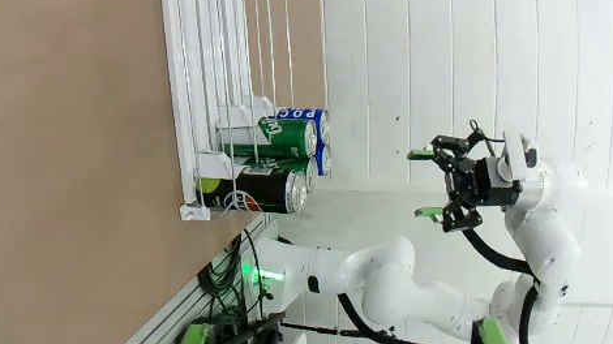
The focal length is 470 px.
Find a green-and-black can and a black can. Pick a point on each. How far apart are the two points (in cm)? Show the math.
Green-and-black can: at (282, 138), depth ≈ 62.3 cm
Black can: at (270, 190), depth ≈ 56.2 cm
Offset across the image ≈ 7.0 cm
Depth offset = 62.3 - 56.2 = 6.1 cm
Total distance = sqrt(offset across the image^2 + depth offset^2) = sqrt(7.0^2 + 6.1^2) = 9.3 cm
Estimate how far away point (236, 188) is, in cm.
57.6
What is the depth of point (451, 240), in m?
2.029
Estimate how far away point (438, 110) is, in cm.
194.1
